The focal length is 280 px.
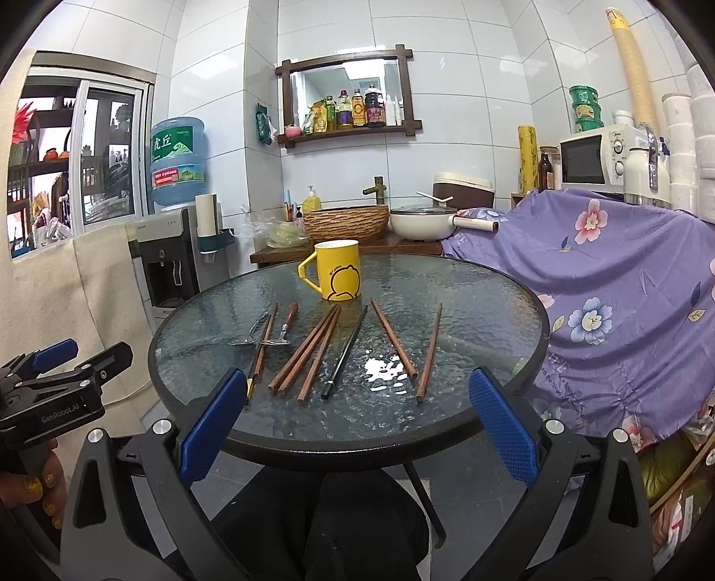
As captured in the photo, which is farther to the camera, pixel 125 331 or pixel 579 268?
pixel 125 331

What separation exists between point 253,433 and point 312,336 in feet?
0.614

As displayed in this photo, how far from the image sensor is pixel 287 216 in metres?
1.478

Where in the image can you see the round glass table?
(492, 286)

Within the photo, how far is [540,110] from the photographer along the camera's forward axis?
103.2cm

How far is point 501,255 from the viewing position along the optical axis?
0.869 m

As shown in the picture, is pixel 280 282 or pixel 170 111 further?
pixel 170 111

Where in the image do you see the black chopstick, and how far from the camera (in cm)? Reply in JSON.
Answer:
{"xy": [345, 351], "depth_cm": 34.8}

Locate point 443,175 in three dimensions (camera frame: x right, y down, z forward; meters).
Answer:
(0.405, -0.527, 1.172)

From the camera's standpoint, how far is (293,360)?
0.328 m

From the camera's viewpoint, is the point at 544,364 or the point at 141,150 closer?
the point at 544,364

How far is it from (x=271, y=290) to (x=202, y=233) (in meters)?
0.573

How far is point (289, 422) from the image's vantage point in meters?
0.235

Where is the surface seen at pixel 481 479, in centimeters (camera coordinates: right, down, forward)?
(42.6, 65.6, 70.6)

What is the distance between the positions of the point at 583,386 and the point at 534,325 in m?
0.386

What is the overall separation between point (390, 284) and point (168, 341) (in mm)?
471

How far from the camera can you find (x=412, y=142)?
4.307 feet

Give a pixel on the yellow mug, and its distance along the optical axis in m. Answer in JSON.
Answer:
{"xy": [336, 275], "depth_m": 0.516}

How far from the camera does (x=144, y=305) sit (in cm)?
100.1

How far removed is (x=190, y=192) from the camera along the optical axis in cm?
97.5
